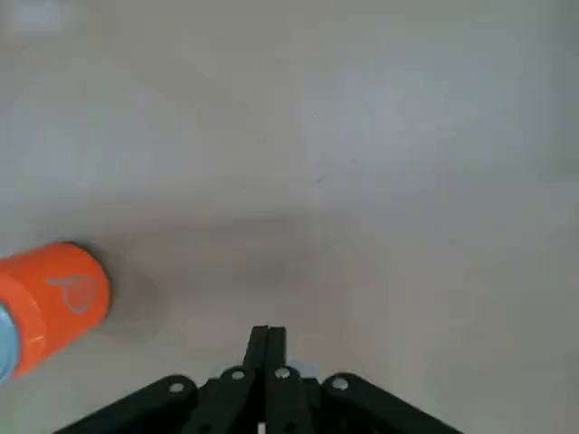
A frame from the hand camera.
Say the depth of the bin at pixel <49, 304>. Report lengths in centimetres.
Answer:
52.0 cm
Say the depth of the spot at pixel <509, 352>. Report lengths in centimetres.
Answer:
60.7 cm
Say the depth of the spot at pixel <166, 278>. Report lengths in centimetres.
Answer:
65.9 cm
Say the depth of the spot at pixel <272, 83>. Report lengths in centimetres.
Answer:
58.1 cm
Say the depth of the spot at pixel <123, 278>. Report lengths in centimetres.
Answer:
66.9 cm
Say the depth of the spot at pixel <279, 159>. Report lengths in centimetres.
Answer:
60.0 cm
